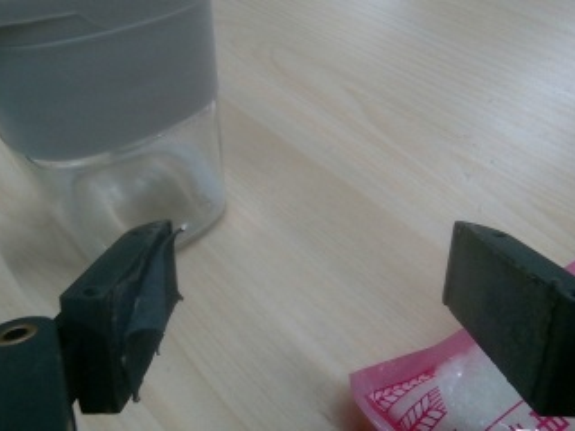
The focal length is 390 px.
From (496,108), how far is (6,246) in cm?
29.5

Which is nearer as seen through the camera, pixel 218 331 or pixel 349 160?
pixel 218 331

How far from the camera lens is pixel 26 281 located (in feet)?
0.529

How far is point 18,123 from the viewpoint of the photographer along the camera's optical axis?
112mm

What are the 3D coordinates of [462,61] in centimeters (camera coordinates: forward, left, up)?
(30.1, -13.3, 11.7)

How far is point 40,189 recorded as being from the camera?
193 mm

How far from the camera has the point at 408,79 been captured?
0.279 metres

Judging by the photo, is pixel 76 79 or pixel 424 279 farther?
pixel 424 279

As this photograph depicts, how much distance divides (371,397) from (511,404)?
4.2 centimetres

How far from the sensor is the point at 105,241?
177 mm

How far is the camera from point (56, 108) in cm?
11.0

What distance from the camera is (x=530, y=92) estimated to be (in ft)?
0.917

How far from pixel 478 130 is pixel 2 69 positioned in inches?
9.65

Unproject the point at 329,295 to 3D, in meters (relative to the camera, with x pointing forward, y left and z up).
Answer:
(0.169, -0.018, -0.034)

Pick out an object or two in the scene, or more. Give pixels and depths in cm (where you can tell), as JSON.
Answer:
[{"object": "jar", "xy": [110, 115]}, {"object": "bag", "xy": [469, 395], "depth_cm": 12.1}]

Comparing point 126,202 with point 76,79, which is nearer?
point 76,79

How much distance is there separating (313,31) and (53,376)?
1.047ft

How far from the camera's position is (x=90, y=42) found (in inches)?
3.96
